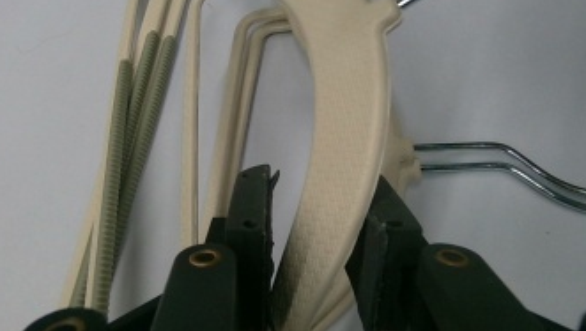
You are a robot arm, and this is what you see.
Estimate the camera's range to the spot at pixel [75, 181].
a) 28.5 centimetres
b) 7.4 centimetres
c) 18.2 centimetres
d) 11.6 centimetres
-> c) 18.2 centimetres
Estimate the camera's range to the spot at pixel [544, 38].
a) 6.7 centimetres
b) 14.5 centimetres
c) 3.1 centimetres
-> b) 14.5 centimetres
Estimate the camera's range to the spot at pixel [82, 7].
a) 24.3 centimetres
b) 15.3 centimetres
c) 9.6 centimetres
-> a) 24.3 centimetres
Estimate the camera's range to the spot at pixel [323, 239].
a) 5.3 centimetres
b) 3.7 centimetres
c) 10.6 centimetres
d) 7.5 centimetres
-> d) 7.5 centimetres
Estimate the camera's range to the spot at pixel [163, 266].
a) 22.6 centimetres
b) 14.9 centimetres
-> b) 14.9 centimetres
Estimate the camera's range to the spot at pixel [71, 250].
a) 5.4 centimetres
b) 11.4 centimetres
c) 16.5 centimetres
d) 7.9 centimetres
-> c) 16.5 centimetres
